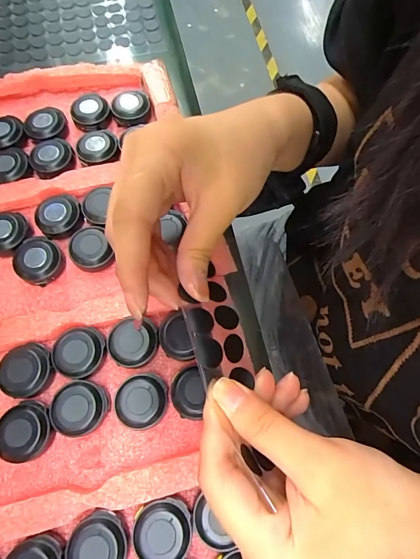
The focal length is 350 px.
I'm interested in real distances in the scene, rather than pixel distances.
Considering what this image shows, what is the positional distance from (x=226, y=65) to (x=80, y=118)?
133.5 centimetres

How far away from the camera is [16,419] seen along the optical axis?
0.185 meters

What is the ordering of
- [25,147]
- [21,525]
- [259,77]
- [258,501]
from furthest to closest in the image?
[259,77]
[25,147]
[21,525]
[258,501]

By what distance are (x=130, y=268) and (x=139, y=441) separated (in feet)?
0.364

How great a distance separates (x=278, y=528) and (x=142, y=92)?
28.6cm

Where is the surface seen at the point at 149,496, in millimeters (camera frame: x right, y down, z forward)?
(-31, 111, 177)

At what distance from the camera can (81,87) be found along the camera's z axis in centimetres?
27.6

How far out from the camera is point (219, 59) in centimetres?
136.5

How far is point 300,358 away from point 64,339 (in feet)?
0.546

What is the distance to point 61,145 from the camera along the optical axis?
24.7 cm

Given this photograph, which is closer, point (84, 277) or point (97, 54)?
point (84, 277)

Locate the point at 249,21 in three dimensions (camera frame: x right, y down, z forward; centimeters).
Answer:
(17.0, -111.6, 149.1)

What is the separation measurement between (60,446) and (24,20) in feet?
1.226

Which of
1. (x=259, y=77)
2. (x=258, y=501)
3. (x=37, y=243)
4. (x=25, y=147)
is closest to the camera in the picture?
(x=258, y=501)

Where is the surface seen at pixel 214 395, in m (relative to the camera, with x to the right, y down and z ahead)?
(0.002, 0.051, 0.150)

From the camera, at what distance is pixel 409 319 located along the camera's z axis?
0.514 feet

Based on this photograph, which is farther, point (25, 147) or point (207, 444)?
point (25, 147)

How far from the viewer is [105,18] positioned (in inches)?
12.84

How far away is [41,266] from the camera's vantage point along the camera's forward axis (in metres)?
0.216

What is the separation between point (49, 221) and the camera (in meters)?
0.225

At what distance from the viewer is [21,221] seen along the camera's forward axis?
22.9 centimetres

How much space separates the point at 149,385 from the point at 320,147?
183 mm

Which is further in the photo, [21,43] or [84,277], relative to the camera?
[21,43]
